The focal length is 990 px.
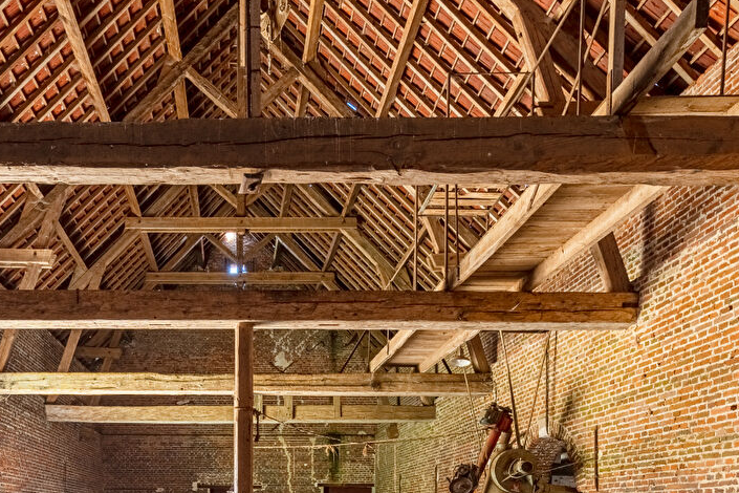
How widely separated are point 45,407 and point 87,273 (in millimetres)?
2793

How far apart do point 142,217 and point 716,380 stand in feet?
30.1

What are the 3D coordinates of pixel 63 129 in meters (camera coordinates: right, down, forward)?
(-1.63, -0.62, 5.11)

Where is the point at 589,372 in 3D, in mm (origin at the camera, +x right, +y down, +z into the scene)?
(2322, 1346, 10761)

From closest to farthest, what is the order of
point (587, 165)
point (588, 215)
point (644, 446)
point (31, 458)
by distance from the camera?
point (587, 165)
point (588, 215)
point (644, 446)
point (31, 458)

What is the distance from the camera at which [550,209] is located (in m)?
7.14

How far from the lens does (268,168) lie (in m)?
5.14

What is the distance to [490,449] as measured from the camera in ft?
35.4

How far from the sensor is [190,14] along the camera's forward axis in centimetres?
1255

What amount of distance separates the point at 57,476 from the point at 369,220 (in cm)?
729

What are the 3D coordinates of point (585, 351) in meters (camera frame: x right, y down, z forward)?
(2.31, 1.14, 10.90)

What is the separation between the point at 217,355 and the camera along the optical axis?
67.8 feet

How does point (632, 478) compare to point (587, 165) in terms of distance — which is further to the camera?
point (632, 478)

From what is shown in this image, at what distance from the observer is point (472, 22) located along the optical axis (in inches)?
381

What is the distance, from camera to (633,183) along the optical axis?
18.2ft

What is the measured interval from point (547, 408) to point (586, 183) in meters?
6.88

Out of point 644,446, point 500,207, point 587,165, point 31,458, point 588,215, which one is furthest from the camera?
point 31,458

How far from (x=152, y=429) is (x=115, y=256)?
21.8ft

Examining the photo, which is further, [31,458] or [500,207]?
[31,458]

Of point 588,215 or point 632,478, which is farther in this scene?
point 632,478

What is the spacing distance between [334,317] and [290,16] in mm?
5167

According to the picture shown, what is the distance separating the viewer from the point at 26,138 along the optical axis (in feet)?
16.6

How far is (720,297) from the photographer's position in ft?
25.7
